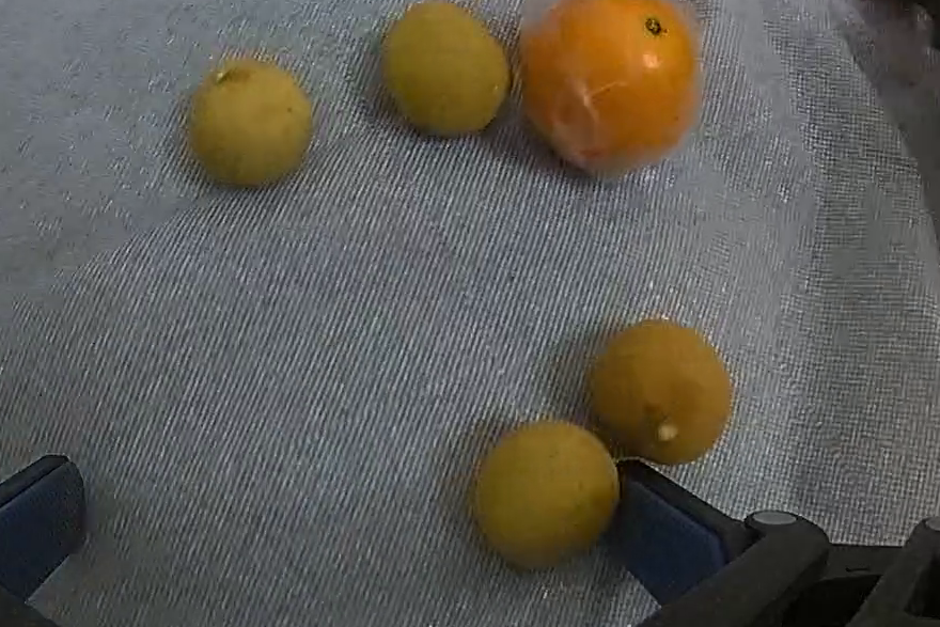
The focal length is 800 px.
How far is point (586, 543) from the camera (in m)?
0.129
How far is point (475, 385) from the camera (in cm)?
14.8
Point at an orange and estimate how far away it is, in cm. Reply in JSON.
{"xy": [611, 77], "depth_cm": 13.8}
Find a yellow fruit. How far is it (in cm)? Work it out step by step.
Pixel: (545, 491)
Opposite edges: (491, 547), (598, 440)
Size in the image = √((598 - 491)² + (547 - 440)²) = 151 px
True size ≈ 2.6 cm
Distance from the camera = focal length × true size / size in the image = 800 × 2.6 / 151 = 13.8 cm
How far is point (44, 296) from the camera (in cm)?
15.6
